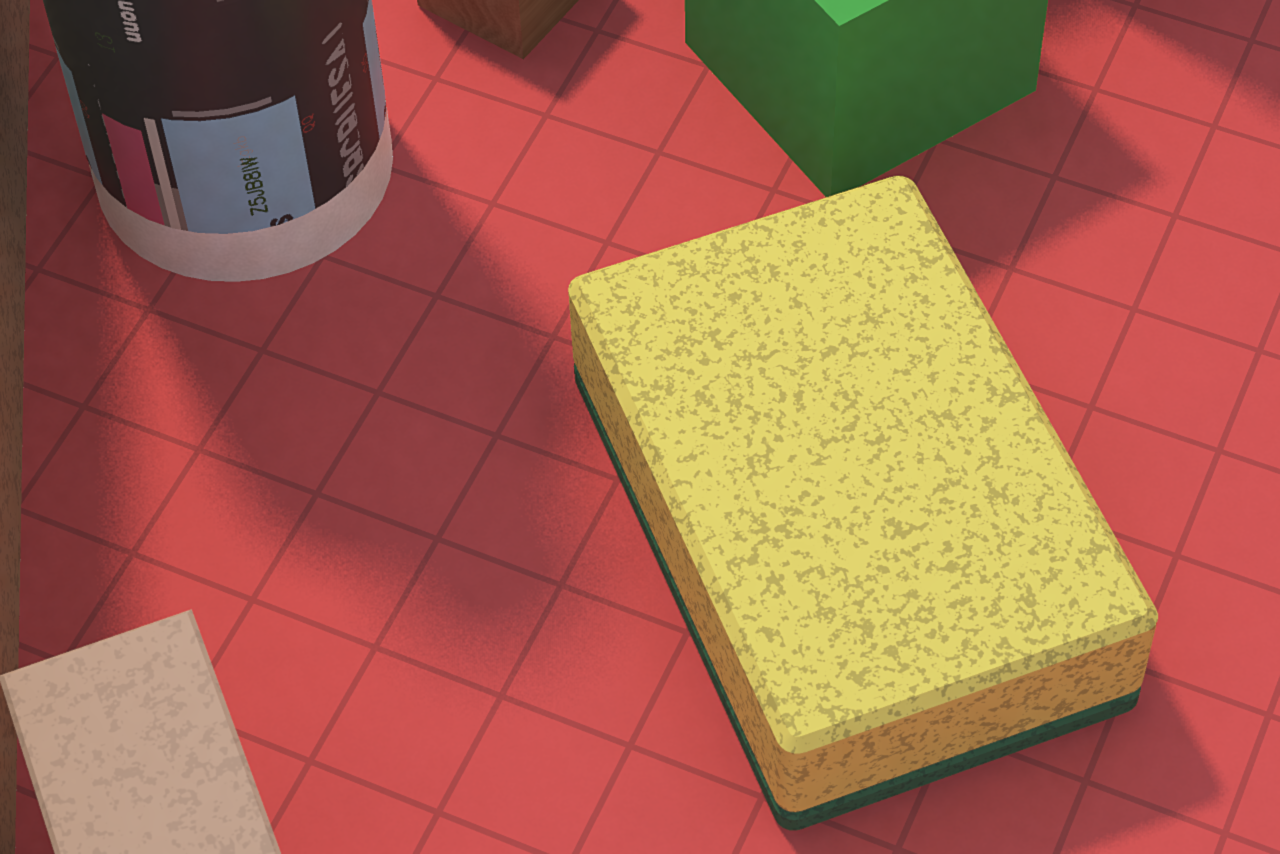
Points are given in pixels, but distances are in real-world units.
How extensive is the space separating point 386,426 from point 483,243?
46mm

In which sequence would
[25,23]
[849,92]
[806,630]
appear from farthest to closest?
[25,23] > [849,92] > [806,630]

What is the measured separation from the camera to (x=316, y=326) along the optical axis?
1.830ft

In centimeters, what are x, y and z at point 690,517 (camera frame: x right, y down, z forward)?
(0.9, 1.5, 49.5)

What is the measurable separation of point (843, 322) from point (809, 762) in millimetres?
85

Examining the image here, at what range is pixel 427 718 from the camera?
0.509 meters

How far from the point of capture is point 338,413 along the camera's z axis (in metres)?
0.546

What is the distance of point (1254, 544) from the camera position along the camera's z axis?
0.525 m

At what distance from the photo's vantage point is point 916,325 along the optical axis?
0.517m

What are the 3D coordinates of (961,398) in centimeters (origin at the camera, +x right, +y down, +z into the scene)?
(5.6, -0.5, 50.8)

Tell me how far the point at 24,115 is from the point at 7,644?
0.419 ft

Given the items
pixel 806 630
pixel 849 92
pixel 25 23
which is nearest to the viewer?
pixel 806 630

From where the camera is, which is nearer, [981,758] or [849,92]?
[981,758]

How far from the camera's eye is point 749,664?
479 millimetres

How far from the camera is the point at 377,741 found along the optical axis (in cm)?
50.6

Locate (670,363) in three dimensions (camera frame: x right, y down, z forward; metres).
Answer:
(0.005, -0.011, 0.513)

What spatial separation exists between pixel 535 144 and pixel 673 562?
112 mm

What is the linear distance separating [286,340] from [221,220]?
2.6 centimetres

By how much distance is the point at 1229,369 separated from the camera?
0.547 m

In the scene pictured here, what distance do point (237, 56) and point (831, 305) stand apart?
0.114 meters

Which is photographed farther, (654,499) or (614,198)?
(614,198)

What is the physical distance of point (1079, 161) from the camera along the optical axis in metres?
0.577
